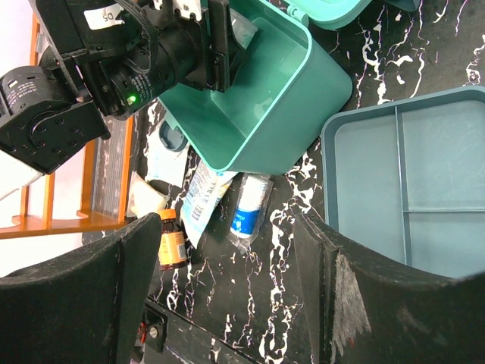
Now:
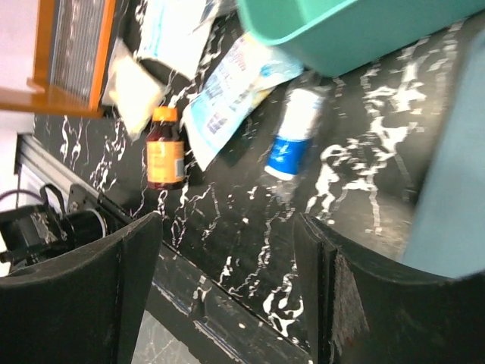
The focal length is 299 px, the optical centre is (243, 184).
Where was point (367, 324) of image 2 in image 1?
on the gripper
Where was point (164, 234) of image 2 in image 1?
[180, 308]
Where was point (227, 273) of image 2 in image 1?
[229, 329]
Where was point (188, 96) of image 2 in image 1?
[182, 199]
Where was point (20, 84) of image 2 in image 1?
[72, 216]
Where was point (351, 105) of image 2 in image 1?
[280, 181]
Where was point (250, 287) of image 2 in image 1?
[247, 337]
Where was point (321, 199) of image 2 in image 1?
[277, 250]
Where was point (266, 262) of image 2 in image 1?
[253, 312]
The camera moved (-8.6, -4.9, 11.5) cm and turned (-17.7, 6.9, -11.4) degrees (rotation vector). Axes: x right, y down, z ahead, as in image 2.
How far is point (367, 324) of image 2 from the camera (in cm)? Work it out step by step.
In image 1: it moves with the camera, so can't triangulate
Estimated depth ~ 6.8 cm
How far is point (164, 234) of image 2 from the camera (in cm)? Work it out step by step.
In image 1: (180, 308)
Lens distortion: small
Corrected for the turn = (180, 308) rotated by (17.7, -6.9, 11.4) degrees = (133, 195)
Shift in y = 195 - 234 = -39 px
Pixels from centre = 195 - 184 = 11 px
Depth = (focal length * move down - pixels from centre * move ahead) / shift = (299 * (-4.9) - 11 * 11.5) / (-39) = (-1465.1 - 126.5) / (-39) = -1591.6 / (-39) = 40.8 cm
